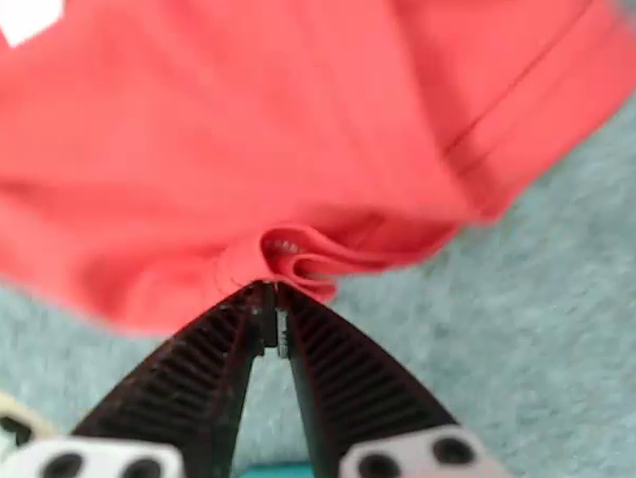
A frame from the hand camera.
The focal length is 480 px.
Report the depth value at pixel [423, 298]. About 17.5 centimeters from the camera.
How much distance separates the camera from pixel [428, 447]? Roughly 7.8 centimeters from the viewpoint.
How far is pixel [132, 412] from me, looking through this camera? Approximately 8.5 centimeters.
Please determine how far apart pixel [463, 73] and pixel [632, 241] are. Around 7.9 centimeters, point to point.
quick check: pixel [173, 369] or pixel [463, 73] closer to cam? Pixel [173, 369] is in front.
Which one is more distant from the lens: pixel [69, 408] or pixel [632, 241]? Pixel [69, 408].
